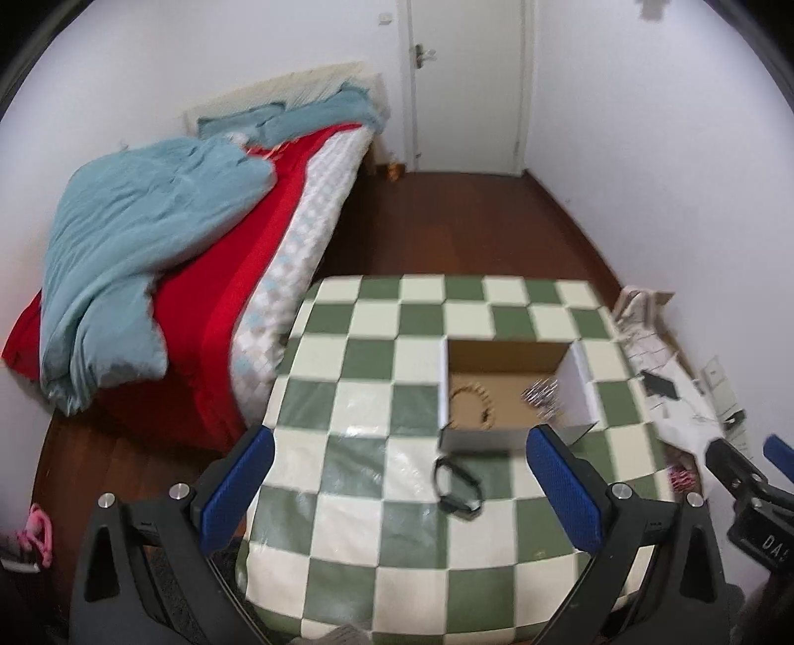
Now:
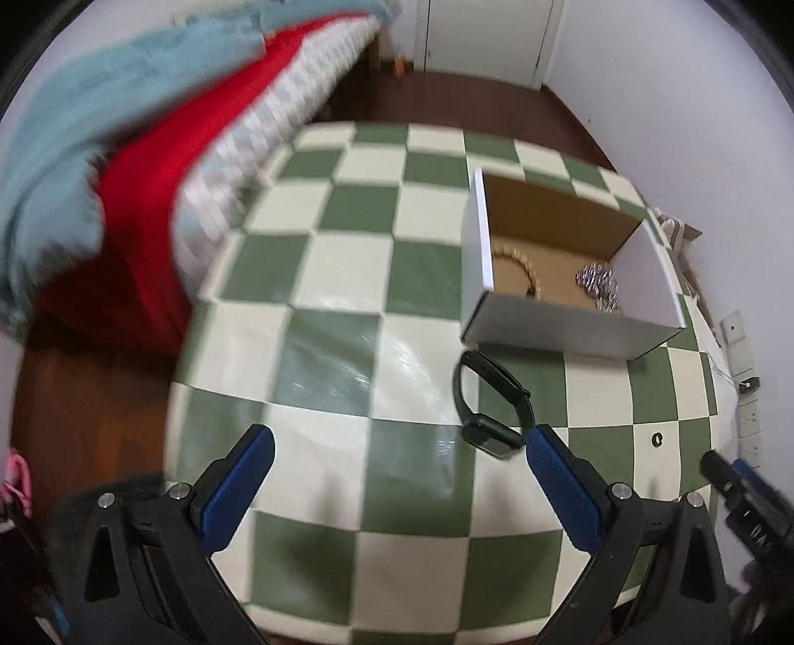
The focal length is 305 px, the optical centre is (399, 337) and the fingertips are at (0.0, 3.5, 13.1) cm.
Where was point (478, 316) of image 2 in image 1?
[444, 440]
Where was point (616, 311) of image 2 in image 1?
[555, 413]
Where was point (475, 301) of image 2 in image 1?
[440, 432]
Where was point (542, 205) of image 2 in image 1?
[492, 351]
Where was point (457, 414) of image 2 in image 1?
[436, 496]
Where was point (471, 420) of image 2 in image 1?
[440, 499]
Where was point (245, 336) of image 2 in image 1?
[300, 452]
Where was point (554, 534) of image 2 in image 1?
[508, 569]
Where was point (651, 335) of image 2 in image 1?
[574, 431]
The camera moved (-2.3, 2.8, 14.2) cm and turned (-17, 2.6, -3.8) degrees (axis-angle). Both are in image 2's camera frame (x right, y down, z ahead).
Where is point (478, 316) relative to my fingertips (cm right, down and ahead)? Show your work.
Same point in image 1: (444, 440)
Lens distortion: small
With the camera's turn undone = (444, 440) rotated by (17, -2.6, 3.8) degrees = (424, 348)
Shift in x = 424 − 478 = -54 px
Pixels from centre = 424 − 399 = 25 px
Depth = (focal length × move right − pixels from centre × move ahead) ÷ shift = (305 × (-2.3) − 25 × 14.2) ÷ (-54) = (-701.5 − 355) ÷ (-54) = -1056.5 ÷ (-54) = 19.6 cm
Right of the camera = (x − centre x) × depth ÷ focal length = (478 − 399) × 19.6 ÷ 305 = 5.1 cm
Down from the camera = (y − centre y) × depth ÷ focal length = (316 − 337) × 19.6 ÷ 305 = -1.3 cm
Offset = (right, down, depth) − fingertips = (5.1, -1.3, 19.6) − (0.0, 3.5, 13.1) = (5.1, -4.8, 6.5) cm
Between the fingers? no
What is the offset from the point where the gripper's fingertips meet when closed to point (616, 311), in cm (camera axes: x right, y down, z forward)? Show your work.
Same point in image 1: (555, 413)
Lens distortion: too large to triangulate
Depth by eye ≈ 24.5 cm
Right of the camera ≈ 21.4 cm
Down from the camera ≈ -2.6 cm
Offset = (right, down, depth) − fingertips = (21.4, -2.6, 24.5) − (0.0, 3.5, 13.1) = (21.4, -6.1, 11.4) cm
Between the fingers? no
